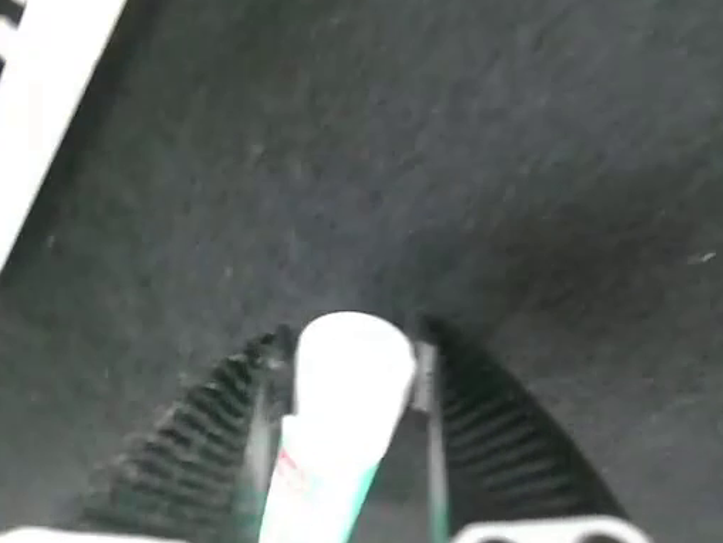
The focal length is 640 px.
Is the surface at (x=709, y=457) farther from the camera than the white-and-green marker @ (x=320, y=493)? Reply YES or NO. YES
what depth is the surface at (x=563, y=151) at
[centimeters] Looks like 11.7 centimeters.
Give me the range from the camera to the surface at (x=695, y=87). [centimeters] Roughly 10.8 centimeters from the viewpoint.
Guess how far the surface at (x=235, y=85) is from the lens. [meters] It's 0.118 meters away.
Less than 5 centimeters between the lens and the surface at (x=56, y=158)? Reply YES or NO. NO
